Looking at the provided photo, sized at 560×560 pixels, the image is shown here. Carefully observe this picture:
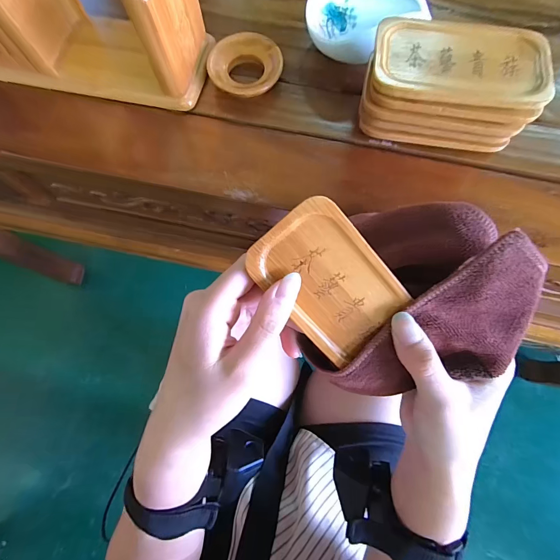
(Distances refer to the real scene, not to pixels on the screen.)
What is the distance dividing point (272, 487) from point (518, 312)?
30.9 cm

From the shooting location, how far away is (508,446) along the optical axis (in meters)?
0.989

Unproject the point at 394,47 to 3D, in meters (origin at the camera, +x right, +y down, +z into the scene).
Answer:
(0.071, -0.145, 0.206)

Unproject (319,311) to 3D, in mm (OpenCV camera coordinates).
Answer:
(23, 18, 190)

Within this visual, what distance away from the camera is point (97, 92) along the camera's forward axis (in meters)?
0.264

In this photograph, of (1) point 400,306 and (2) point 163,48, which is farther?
(2) point 163,48

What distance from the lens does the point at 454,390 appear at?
0.188 meters

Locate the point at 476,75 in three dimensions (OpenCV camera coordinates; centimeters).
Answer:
(12.2, -12.7, 20.6)

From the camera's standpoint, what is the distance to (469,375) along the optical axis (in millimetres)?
189

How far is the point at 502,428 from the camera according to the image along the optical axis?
1.002 meters

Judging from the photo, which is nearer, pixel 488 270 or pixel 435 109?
pixel 488 270

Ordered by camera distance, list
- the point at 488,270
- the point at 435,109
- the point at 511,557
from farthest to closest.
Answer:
1. the point at 511,557
2. the point at 435,109
3. the point at 488,270

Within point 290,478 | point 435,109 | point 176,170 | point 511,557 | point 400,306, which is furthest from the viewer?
point 511,557

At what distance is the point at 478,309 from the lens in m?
0.178

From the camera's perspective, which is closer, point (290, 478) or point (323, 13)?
point (323, 13)

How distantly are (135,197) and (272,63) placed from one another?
0.180 metres

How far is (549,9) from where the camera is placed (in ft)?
0.935

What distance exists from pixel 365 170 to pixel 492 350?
0.492ft

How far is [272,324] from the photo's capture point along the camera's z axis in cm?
17.3

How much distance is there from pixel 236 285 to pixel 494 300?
137 millimetres

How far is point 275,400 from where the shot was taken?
45.0cm

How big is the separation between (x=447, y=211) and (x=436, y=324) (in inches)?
2.43

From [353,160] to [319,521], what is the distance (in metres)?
0.349
